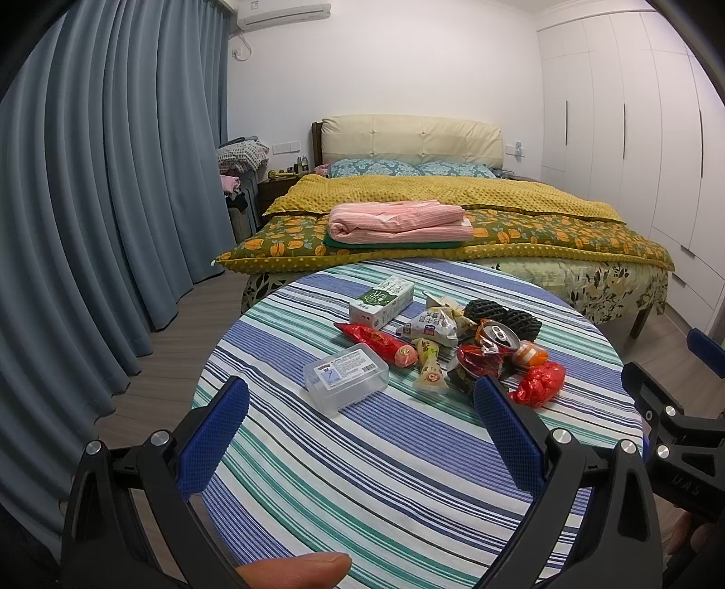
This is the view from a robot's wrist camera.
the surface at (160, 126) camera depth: 1.037m
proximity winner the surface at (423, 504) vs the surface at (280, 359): the surface at (423, 504)
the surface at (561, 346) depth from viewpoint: 0.370m
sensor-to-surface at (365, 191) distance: 1.175m
